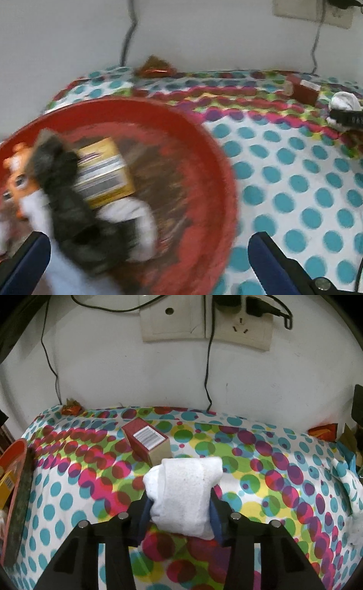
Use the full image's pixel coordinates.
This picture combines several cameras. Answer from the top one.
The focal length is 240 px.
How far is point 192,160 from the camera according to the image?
275 mm

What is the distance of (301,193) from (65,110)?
0.333 m

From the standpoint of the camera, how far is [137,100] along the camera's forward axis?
0.311 meters

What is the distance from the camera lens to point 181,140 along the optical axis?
0.295m

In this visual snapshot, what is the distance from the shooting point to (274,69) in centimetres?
43.2

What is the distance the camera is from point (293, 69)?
1.399 feet

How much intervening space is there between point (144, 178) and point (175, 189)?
0.132 feet

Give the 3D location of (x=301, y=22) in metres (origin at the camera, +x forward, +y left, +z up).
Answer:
(0.357, -0.232, 0.234)

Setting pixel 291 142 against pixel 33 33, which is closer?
pixel 291 142

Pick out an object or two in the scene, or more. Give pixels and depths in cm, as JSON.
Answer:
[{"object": "white sock", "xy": [142, 223], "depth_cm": 18.2}, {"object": "crumpled black bag", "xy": [74, 212], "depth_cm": 14.2}, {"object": "yellow box", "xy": [108, 170], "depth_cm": 20.0}, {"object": "round red tray", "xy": [212, 151], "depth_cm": 23.8}, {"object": "orange toy", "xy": [16, 174], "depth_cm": 21.6}]

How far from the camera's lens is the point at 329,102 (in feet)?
1.160

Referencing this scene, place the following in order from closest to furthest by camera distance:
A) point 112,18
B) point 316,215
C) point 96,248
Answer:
point 96,248 < point 316,215 < point 112,18

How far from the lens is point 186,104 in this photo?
36.1cm

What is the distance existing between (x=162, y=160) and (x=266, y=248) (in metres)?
0.199

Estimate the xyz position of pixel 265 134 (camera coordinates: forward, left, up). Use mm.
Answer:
(301, -113, 18)

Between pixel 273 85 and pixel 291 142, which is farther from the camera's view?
pixel 273 85

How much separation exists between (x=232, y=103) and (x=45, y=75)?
0.411 m

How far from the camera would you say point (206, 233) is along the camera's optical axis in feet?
0.678
